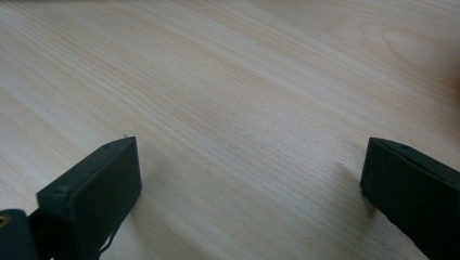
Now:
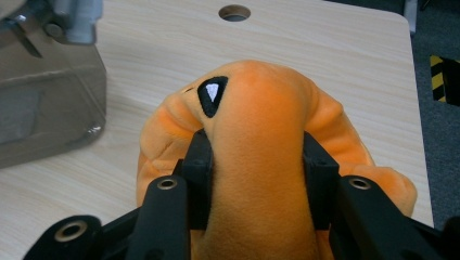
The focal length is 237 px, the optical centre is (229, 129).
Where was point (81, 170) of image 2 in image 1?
[235, 18]
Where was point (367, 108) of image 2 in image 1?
out of view
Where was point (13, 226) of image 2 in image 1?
[149, 65]
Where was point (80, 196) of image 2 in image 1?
[238, 48]
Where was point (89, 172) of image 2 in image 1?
[247, 23]
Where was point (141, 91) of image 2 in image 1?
out of view
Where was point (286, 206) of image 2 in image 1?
out of view
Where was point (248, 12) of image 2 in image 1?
out of view
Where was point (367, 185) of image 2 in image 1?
on the gripper
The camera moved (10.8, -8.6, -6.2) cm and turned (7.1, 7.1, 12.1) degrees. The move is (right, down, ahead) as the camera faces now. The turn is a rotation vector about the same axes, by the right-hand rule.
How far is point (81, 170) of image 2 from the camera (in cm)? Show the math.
Same point in image 1: (235, 18)
Lens distortion: small
Without the rotation = (235, 18) rotated by (-7.1, -7.1, -12.1) degrees = (187, 55)
Shift in y = 55 - 170 = -115 px
Pixels from centre = 55 - 129 = -74 px
Depth = (focal length * move down - pixels from centre * move ahead) / shift = (237 * (-8.6) - (-74) * (-6.2)) / (-115) = (-2038.2 - 458.8) / (-115) = -2497 / (-115) = 21.7 cm
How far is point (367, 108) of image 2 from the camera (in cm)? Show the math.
Same point in image 1: out of view, so can't triangulate
Depth by eye: about 25.5 cm
